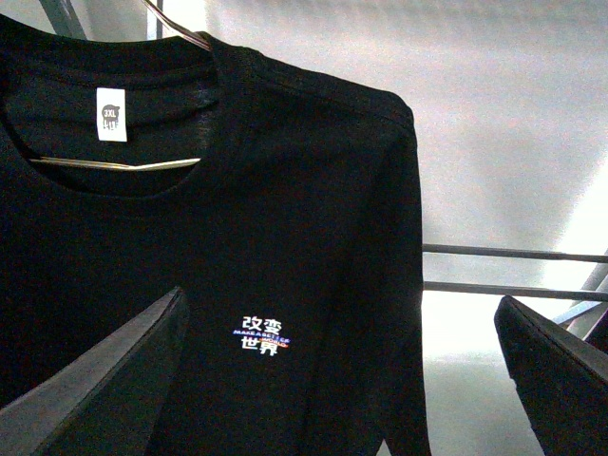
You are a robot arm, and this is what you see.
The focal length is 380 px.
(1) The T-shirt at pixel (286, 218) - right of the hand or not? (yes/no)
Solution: No.
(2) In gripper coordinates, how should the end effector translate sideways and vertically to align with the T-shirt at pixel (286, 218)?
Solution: Left 2.2 cm, down 5.6 cm.
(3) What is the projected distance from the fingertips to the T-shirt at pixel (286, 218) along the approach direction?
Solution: Roughly 15.4 cm.
